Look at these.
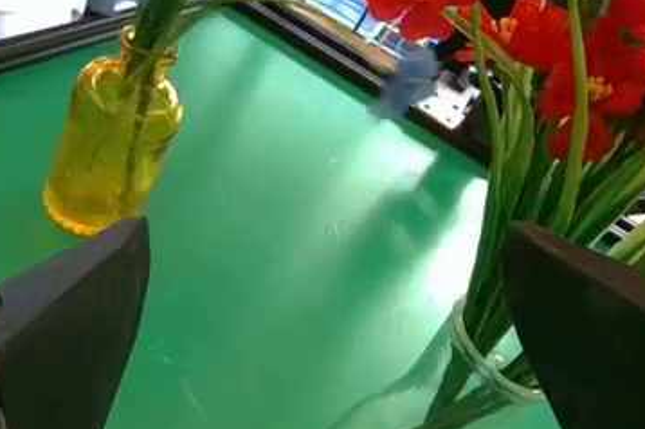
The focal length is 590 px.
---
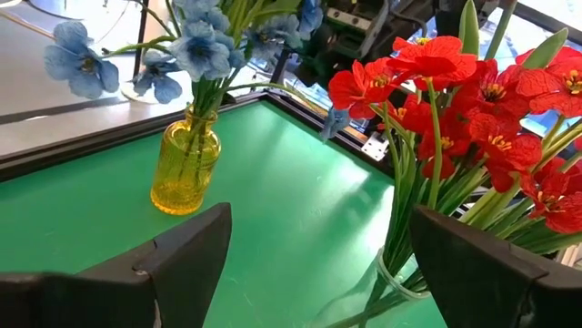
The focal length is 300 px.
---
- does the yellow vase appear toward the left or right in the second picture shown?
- Left
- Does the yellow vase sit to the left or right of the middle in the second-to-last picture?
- Left
